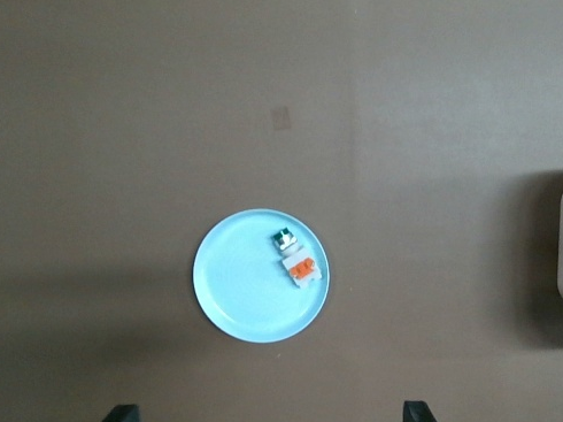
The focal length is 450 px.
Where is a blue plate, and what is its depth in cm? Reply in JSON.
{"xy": [248, 296], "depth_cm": 62.0}
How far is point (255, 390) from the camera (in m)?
0.643
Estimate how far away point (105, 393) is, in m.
0.639
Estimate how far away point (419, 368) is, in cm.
64.3
